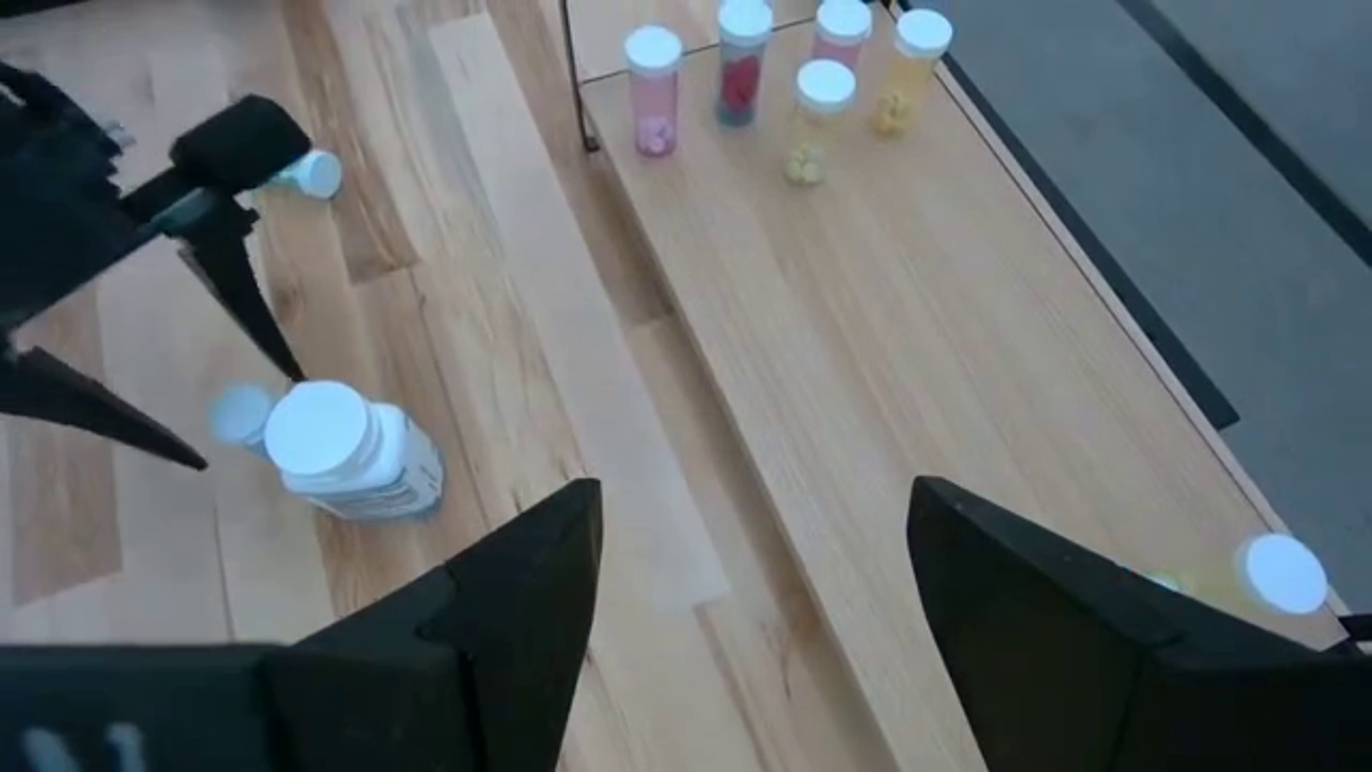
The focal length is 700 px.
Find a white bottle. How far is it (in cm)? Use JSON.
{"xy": [354, 457], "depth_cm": 26.8}
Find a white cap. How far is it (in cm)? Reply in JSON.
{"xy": [826, 82], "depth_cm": 31.6}
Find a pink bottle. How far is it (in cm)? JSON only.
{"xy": [650, 43], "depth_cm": 32.2}
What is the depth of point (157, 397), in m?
0.36
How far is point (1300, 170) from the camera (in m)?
1.50
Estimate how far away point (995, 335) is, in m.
0.34
